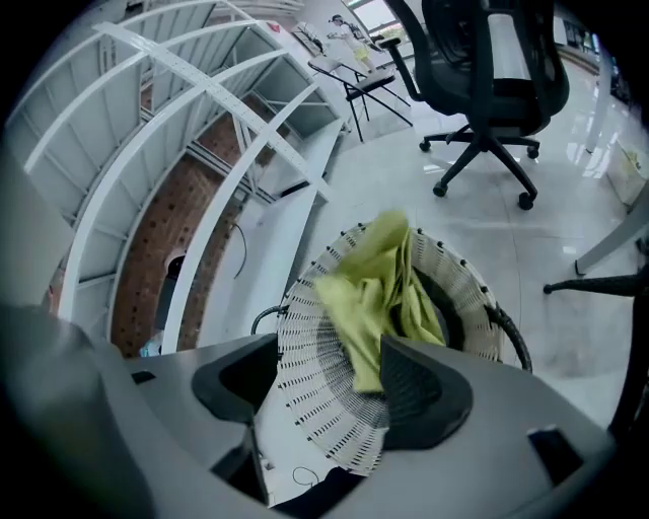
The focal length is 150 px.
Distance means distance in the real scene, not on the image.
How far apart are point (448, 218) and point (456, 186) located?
184 mm

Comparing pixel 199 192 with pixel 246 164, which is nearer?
pixel 246 164

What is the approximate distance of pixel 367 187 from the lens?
852 mm

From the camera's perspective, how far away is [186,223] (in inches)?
33.31

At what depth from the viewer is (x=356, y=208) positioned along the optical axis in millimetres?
843

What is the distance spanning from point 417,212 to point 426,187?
155 mm

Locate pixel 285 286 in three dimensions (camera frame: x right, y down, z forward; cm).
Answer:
(-19.9, 13.8, 74.4)

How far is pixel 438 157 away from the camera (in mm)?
615

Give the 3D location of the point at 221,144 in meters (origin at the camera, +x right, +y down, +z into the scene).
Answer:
(-0.863, -0.950, 0.952)

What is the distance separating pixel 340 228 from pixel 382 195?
0.30 m

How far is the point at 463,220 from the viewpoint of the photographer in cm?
46.3

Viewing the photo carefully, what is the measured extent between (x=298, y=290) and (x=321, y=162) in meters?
1.01

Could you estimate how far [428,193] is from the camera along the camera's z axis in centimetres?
59.8

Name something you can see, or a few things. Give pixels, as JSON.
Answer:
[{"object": "basket", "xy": [315, 406]}, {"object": "brick wall", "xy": [164, 251]}]

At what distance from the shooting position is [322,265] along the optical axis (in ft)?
1.02

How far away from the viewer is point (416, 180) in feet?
2.16
